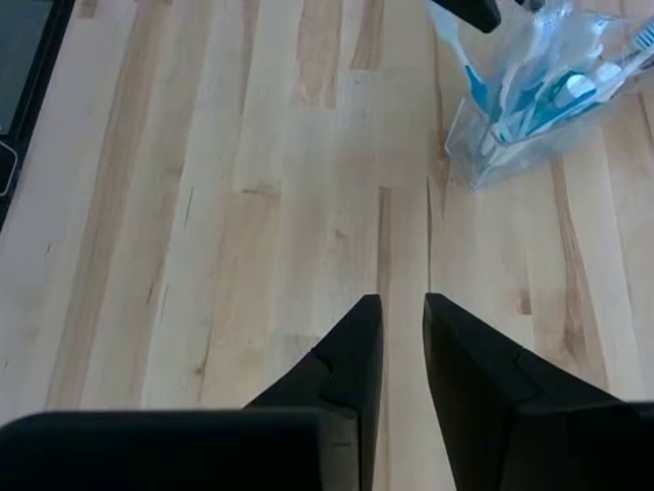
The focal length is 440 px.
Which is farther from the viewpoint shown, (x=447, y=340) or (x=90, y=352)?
(x=90, y=352)

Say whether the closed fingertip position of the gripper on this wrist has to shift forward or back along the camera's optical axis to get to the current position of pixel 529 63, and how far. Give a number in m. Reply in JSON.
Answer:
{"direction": "forward", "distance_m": 0.186}

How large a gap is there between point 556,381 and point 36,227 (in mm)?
434

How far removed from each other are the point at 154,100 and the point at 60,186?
0.371ft

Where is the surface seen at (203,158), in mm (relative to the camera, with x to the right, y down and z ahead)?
(-110, -78, 412)

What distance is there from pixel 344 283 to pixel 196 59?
0.880ft

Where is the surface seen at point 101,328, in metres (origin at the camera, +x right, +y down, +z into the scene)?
(-0.176, 0.065, 0.366)

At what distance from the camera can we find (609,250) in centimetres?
37.1

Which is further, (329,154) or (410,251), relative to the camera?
(329,154)

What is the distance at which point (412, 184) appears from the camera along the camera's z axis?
1.307ft

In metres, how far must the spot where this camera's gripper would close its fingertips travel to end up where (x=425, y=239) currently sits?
0.282

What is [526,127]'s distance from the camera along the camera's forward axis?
0.335 m

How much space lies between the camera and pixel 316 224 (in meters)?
0.389

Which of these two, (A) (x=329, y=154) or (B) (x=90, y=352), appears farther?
(A) (x=329, y=154)

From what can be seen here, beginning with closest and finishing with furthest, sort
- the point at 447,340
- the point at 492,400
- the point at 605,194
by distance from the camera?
the point at 492,400 < the point at 447,340 < the point at 605,194

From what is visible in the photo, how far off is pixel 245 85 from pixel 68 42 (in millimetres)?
181

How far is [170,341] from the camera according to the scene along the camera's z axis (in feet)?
1.184

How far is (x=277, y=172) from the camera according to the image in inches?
15.99

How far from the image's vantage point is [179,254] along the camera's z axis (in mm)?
384

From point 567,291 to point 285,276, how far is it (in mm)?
240

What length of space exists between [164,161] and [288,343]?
19.9 cm

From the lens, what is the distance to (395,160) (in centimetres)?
40.6

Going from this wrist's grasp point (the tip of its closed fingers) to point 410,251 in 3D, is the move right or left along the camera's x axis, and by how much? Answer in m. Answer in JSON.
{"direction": "right", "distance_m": 0.052}

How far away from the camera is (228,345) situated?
35.9 centimetres

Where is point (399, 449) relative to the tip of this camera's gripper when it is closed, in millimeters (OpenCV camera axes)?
(34, 135, 221)

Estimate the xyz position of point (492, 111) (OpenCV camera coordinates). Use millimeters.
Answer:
(124, -101, 320)

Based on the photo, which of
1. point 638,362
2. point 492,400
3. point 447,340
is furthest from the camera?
point 638,362
